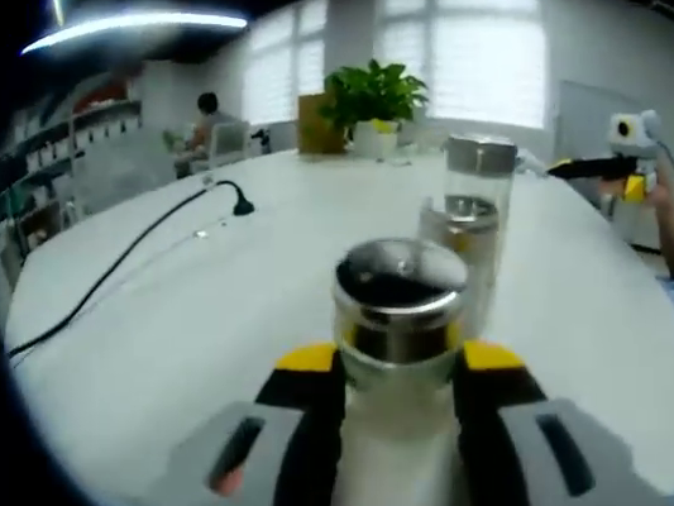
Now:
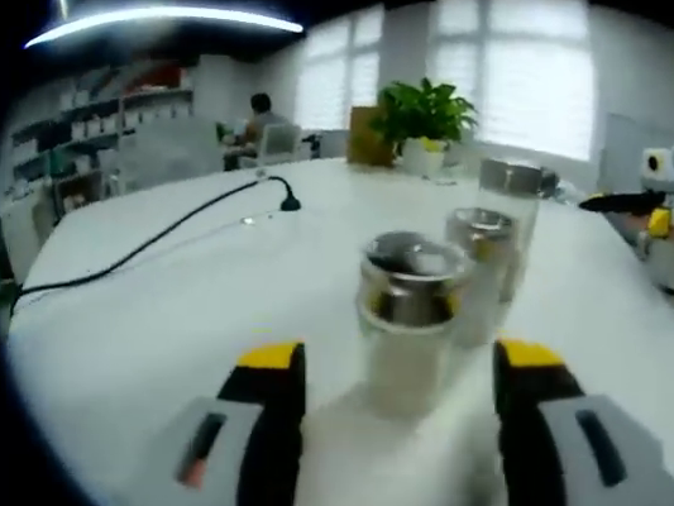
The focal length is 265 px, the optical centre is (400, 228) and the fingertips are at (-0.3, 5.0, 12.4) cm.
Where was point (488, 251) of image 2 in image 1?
[469, 244]
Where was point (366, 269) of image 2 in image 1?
[339, 298]
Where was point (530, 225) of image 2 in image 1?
[505, 205]
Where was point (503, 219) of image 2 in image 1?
[479, 204]
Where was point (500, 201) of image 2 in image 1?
[468, 182]
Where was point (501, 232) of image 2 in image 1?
[482, 222]
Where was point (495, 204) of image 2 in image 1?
[463, 186]
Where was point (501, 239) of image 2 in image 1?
[483, 231]
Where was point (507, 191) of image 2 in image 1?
[479, 172]
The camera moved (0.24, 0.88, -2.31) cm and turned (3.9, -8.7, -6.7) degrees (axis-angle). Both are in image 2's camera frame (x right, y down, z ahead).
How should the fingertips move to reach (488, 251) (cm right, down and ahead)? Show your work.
In image 1: (469, 244)
Lens distortion: too large to triangulate
Depth by eye ≈ 14.5 cm
Right of the camera ≈ 5.0 cm
Down from the camera ≈ 1.3 cm
Offset = (right, down, depth) - fingertips = (5.0, 1.3, 14.5) - (-0.3, 5.0, 12.4) = (5.3, -3.7, 2.1) cm
Between the fingers? no
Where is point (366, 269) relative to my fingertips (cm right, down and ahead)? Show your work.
In image 1: (339, 298)
Lens distortion: small
Corrected for the turn = (339, 298) rotated by (-3.9, 8.7, 6.7) degrees = (371, 310)
Shift in y = 310 - 269 = 41 px
Pixels from centre = 310 - 228 = 82 px
Depth = (focal length · move down - pixels from centre · move ahead) / shift = (265 · 0.88 - 82 · (-2.31)) / 41 = (233.2 - (-189.42)) / 41 = 422.62 / 41 = 10.3 cm
Right of the camera = (x - centre x) · depth / focal length = (366 - 400) · 10.3 / 265 = -1.3 cm
Down from the camera = (y - centre y) · depth / focal length = (269 - 228) · 10.3 / 265 = 1.6 cm
Offset = (right, down, depth) - fingertips = (-1.3, 1.6, 10.3) - (-0.3, 5.0, 12.4) = (-1.0, -3.4, -2.1) cm
Between the fingers? no
